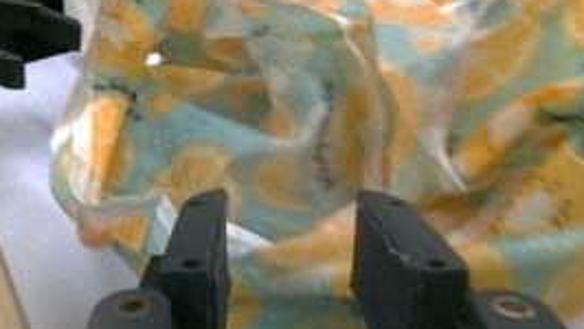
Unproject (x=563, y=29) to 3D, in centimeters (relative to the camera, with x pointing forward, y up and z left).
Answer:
(18.4, 4.8, -9.7)

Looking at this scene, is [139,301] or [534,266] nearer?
[139,301]

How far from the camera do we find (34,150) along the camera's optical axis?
399 millimetres

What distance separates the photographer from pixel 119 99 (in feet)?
0.687

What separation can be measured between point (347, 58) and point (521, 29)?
0.065m

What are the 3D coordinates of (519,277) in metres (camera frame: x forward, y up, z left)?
(0.137, -0.032, -0.063)

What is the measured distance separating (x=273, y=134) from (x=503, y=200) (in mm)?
97

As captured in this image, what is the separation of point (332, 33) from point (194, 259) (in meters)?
0.162

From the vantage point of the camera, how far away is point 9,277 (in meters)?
0.279

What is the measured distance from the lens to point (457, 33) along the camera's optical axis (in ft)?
0.633

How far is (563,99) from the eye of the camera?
16.3 centimetres

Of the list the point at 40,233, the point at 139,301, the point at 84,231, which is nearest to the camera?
the point at 139,301

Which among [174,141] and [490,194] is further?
[174,141]

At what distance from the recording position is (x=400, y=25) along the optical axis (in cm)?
20.2

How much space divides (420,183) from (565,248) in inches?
2.15

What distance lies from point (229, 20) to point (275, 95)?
0.043 metres

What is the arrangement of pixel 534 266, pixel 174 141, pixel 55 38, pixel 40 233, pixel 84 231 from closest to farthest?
pixel 534 266 → pixel 84 231 → pixel 174 141 → pixel 40 233 → pixel 55 38

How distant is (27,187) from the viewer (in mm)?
352

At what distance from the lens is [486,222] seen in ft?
0.562

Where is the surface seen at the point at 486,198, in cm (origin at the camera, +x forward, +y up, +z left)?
(17.7, -1.3, -6.9)

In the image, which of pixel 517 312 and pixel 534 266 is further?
pixel 534 266

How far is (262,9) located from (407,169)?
0.335ft

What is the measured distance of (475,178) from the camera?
177mm
